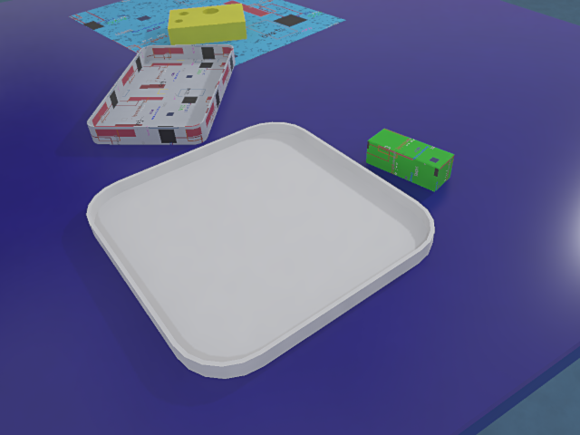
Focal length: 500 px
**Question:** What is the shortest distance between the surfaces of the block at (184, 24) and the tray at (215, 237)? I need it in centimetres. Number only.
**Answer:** 29.1

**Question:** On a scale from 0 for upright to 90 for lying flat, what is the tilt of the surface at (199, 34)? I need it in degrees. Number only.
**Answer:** 0

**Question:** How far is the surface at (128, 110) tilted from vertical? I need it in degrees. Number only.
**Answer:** 90

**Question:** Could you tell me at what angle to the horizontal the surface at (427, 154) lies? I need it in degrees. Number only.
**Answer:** 0

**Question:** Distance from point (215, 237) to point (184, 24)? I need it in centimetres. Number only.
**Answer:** 47.1

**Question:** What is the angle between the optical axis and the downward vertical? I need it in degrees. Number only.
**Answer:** 49

